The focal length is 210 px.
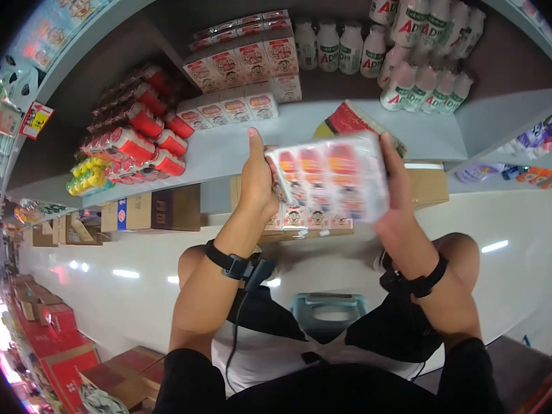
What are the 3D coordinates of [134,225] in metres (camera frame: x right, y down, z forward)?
(-0.472, 0.056, 0.588)

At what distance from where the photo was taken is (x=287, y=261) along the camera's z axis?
90.8cm

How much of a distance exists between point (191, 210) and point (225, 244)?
58.7cm

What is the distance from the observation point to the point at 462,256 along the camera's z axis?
259 millimetres

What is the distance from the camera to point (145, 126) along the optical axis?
32.9 cm

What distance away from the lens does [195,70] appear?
0.30 m

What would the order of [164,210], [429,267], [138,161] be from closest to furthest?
[429,267] → [138,161] → [164,210]

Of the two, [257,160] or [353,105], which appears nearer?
[353,105]

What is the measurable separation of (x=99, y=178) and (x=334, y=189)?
0.62 meters

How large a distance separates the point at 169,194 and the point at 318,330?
69.7cm

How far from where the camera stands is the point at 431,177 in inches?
18.10

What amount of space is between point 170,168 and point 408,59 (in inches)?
20.40

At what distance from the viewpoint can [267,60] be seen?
30.3 cm

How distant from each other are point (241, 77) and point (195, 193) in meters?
0.63

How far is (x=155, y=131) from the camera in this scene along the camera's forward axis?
1.147ft

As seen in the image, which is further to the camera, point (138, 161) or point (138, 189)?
point (138, 189)

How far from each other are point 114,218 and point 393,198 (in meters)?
0.83

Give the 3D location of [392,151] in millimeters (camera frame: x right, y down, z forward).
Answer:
(147, -72, 234)

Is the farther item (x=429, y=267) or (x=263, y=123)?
(x=263, y=123)

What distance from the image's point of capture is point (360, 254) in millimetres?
823

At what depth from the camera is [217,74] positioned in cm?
32.4

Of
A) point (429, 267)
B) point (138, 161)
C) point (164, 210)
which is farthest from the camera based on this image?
point (164, 210)

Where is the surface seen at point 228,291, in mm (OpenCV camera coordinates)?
(-77, 133, 313)
